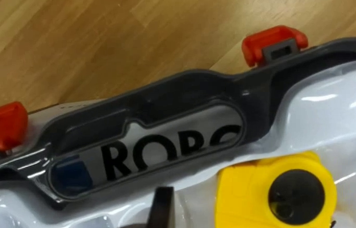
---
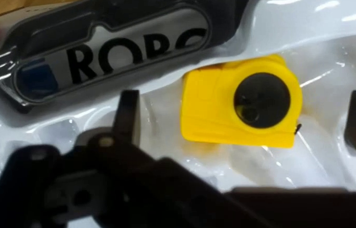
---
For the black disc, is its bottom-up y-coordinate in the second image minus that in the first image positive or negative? Positive
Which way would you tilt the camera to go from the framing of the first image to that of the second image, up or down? Down
